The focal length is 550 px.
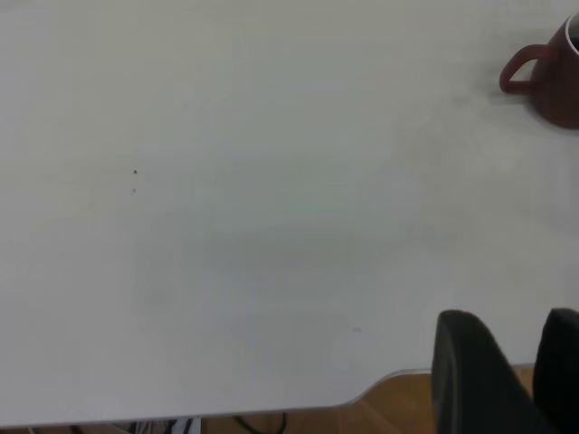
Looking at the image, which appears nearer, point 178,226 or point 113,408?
point 113,408

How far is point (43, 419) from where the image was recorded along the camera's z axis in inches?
18.06

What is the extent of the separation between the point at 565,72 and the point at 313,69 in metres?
0.252

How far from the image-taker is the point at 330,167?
1.827ft

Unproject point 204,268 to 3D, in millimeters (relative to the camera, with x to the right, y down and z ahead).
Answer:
(-84, 42, 513)

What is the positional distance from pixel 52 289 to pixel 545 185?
47.2 cm

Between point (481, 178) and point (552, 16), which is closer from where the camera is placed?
point (481, 178)

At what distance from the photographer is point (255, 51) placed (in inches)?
24.90

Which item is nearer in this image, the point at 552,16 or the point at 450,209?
the point at 450,209

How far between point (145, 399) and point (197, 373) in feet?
0.152

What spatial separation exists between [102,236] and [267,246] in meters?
0.159

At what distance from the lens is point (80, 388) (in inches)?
18.48

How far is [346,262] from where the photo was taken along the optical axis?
510mm

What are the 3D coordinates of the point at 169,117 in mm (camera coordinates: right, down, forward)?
(-135, -113, 595)

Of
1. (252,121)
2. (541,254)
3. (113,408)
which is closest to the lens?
(113,408)

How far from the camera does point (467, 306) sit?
1.593 feet

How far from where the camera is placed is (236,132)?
58.2 cm

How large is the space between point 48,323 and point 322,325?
243 millimetres

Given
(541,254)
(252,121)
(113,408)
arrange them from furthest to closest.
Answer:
(252,121)
(541,254)
(113,408)

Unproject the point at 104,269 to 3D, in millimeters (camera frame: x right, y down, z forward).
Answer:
(-177, 43, 517)

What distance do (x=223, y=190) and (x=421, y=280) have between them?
0.687ft

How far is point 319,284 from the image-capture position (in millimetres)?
501

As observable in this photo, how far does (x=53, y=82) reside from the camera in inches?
24.56
